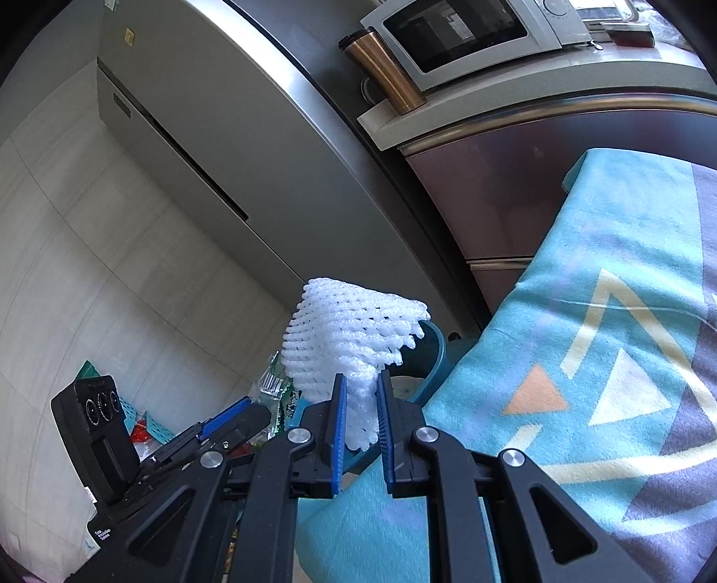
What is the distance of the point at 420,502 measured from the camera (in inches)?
4.59

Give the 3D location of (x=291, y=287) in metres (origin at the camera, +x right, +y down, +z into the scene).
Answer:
(-0.266, -0.019, 1.109)

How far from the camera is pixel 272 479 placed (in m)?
0.06

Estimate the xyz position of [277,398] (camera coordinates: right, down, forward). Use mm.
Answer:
(-62, 81, 201)

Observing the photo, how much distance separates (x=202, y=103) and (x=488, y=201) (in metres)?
0.66

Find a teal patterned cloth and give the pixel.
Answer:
(611, 279)

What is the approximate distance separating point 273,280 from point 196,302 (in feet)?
1.20

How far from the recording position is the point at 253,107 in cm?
44.5

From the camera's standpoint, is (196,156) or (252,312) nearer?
(196,156)

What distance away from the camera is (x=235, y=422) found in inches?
6.34

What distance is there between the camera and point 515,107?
318mm

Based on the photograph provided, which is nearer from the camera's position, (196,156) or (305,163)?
(305,163)

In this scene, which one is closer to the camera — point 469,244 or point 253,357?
point 469,244

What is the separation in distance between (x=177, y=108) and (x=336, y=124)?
1.531ft

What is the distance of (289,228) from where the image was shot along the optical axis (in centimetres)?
75.5

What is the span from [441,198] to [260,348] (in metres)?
1.09

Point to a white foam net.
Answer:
[352, 330]

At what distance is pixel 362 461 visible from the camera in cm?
22.5

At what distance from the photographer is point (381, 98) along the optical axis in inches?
20.06
